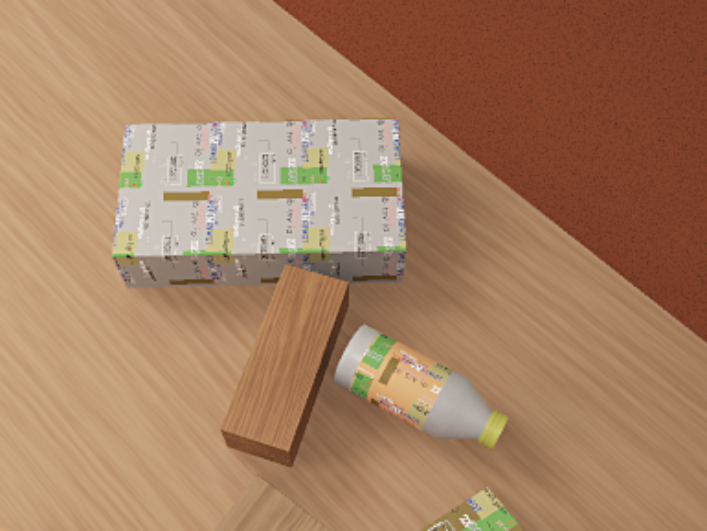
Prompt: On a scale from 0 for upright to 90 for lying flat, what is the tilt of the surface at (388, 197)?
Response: 90°

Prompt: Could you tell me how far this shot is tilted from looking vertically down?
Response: 28°

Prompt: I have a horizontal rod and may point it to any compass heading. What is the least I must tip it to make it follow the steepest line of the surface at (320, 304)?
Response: 0°

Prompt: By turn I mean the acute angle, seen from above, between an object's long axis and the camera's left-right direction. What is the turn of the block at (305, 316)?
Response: 73°

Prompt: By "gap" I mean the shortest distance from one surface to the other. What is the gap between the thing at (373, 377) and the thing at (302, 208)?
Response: 0.06 meters

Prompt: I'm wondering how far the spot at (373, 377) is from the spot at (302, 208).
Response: 0.16 meters

